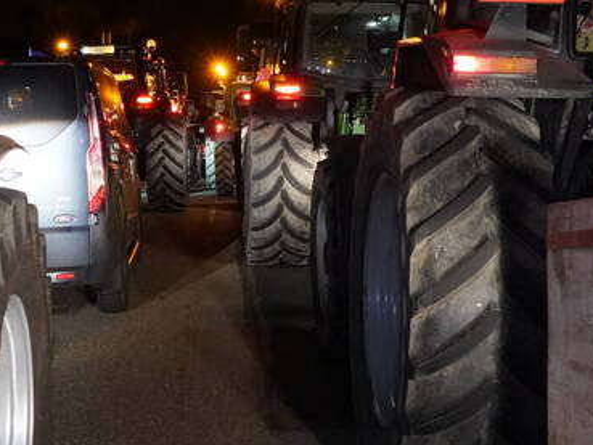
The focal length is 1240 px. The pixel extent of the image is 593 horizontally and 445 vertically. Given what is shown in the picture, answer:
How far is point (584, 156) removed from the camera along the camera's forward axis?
17.3 feet

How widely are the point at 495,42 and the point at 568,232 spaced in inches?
41.9

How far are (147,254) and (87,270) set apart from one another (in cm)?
447

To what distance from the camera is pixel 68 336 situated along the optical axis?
28.4 feet

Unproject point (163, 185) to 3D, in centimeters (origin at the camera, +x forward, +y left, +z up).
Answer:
(1856, 200, 56)

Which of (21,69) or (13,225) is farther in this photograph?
(21,69)

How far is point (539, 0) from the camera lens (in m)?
4.74

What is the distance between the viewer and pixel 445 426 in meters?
4.31

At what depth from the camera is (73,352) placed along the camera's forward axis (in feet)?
26.5

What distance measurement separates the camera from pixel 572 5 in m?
5.22

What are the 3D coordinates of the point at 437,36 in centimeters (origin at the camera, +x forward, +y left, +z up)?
(483, -56, 73)

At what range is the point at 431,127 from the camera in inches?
176

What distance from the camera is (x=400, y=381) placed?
14.4 ft

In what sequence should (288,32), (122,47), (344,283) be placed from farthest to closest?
(122,47), (288,32), (344,283)

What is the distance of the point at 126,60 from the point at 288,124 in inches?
390

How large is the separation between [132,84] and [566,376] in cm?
1665

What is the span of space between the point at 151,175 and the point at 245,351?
35.5 ft

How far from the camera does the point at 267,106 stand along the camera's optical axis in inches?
446

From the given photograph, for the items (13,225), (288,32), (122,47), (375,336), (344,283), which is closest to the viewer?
(13,225)

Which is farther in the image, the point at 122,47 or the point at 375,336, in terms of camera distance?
the point at 122,47

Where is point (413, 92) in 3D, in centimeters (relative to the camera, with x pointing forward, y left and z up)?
(487, -46, 51)

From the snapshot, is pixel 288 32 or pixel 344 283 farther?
pixel 288 32

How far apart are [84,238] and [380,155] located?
4510 mm
